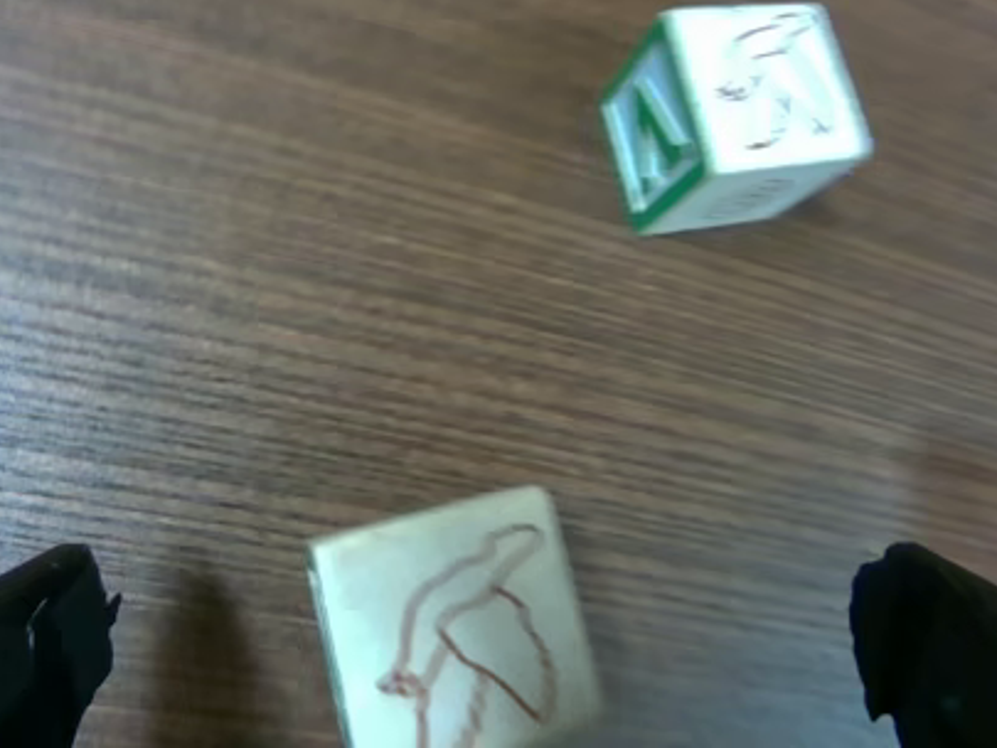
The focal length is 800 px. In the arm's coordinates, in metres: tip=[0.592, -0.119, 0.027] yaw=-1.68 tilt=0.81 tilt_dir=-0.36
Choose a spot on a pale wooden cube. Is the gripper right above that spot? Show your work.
Pale wooden cube: pixel (441, 584)
Where the gripper would land: (488, 590)
Error right in the picture: about -0.006 m
Error up in the picture: about 0.000 m
Picture right, in the arm's axes = (cos(yaw), sin(yaw)) = (cos(-1.68), sin(-1.68)) = (-0.109, -0.994)
Picture up, in the arm's axes = (-sin(yaw), cos(yaw)) = (0.994, -0.109)
Move = error right * picture right + error up * picture up = -0.006 * (-0.109, -0.994) + 0.000 * (0.994, -0.109) = (0.001, 0.006) m
New position = tip + move = (0.592, -0.119) + (0.001, 0.006) = (0.593, -0.113) m
Length of the move = sqrt(0.001^2 + 0.006^2) = 0.006 m
Lined up (within 0.02 m)? 0.006 < 0.02, so yes
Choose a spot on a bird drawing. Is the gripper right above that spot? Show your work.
Bird drawing: pixel (471, 672)
Where the gripper would land: (488, 590)
Error right in the picture: about -0.002 m
Error up in the picture: about -0.009 m
Picture right, in the arm's axes = (cos(yaw), sin(yaw)) = (cos(-1.68), sin(-1.68)) = (-0.109, -0.994)
Picture up, in the arm's axes = (-sin(yaw), cos(yaw)) = (0.994, -0.109)
Move = error right * picture right + error up * picture up = -0.002 * (-0.109, -0.994) + (-0.009) * (0.994, -0.109) = (-0.009, 0.003) m
New position = tip + move = (0.592, -0.119) + (-0.009, 0.003) = (0.583, -0.116) m
Length of the move = sqrt((-0.009)^2 + 0.003^2) = 0.009 m
Lined up (within 0.02 m)? 0.009 < 0.02, so yes
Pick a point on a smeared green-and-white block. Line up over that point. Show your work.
Smeared green-and-white block: pixel (732, 109)
Where the gripper would land: (488, 590)
Error right in the picture: about 0.038 m
Error up in the picture: about 0.073 m
Picture right, in the arm's axes = (cos(yaw), sin(yaw)) = (cos(-1.68), sin(-1.68)) = (-0.109, -0.994)
Picture up, in the arm's axes = (-sin(yaw), cos(yaw)) = (0.994, -0.109)
Move = error right * picture right + error up * picture up = 0.038 * (-0.109, -0.994) + 0.073 * (0.994, -0.109) = (0.068, -0.046) m
New position = tip + move = (0.592, -0.119) + (0.068, -0.046) = (0.660, -0.165) m
Length of the move = sqrt(0.068^2 + (-0.046)^2) = 0.082 m
Lined up before the move (within 0.02 m)? 0.082 >= 0.02, so no
